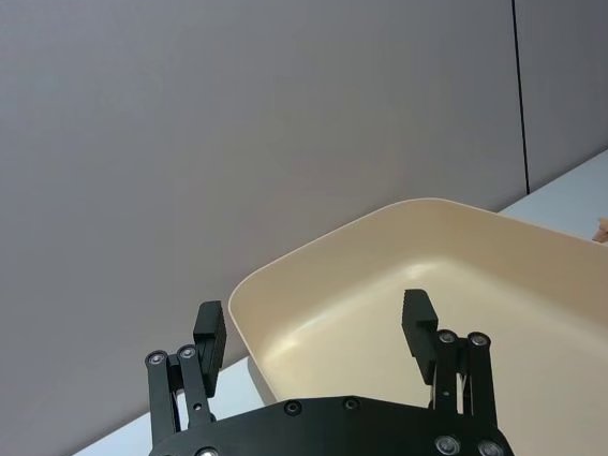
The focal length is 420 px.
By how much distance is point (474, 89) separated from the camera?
472mm

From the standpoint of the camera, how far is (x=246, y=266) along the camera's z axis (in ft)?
1.311

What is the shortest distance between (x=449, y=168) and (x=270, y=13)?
26.6 centimetres

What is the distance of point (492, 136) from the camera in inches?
19.96

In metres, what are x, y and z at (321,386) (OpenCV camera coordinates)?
(0.014, 0.134, 0.357)

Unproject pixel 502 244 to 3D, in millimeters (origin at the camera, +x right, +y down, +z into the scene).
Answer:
(176, 14, 379)

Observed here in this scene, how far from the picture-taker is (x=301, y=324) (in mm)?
426

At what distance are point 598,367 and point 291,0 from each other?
0.368 meters

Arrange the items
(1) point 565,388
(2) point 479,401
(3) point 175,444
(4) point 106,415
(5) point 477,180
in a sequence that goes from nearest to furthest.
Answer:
(3) point 175,444 < (2) point 479,401 < (1) point 565,388 < (4) point 106,415 < (5) point 477,180

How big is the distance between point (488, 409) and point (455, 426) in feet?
0.084

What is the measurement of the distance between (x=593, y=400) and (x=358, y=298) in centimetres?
21.3

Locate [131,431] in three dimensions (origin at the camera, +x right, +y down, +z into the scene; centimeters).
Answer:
(-15.3, 18.1, 37.0)

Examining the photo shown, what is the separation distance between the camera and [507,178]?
0.540 metres

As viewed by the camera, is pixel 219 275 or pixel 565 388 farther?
pixel 219 275

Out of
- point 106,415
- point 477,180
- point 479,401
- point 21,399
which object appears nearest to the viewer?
point 479,401

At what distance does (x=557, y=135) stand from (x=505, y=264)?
0.280 metres

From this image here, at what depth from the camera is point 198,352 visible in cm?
15.8

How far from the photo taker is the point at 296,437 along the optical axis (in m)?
0.116

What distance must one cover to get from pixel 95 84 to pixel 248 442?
27.9 centimetres

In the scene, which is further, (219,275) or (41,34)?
(219,275)

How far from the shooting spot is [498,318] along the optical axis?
1.229 ft

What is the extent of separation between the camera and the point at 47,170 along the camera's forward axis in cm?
29.7

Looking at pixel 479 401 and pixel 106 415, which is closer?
pixel 479 401
